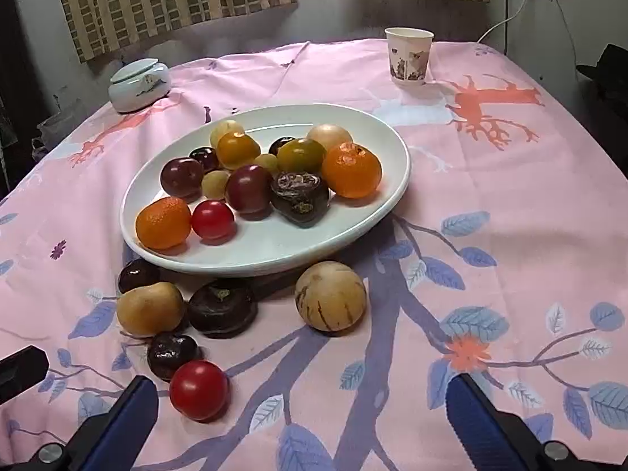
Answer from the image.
[request] If this photo were mirrored top-to-bottom, would the speckled tan fruit near (x=332, y=299) appear on the right or left of the red cherry tomato near (x=199, y=386)?
[reply] Right
[request] If a tracker's offset is estimated x minus true x (rightward positive), and it put the estimate on the speckled tan fruit near (x=332, y=299) when the truth was the red cherry tomato near (x=199, y=386), is the offset negative or positive?
[reply] Positive
[request] For a loop over y counting down from height-1 in top-left-origin pixel coordinates, which is reached first, the speckled tan fruit near (x=332, y=299) or the red cherry tomato near (x=199, y=386)?
[reply] The red cherry tomato
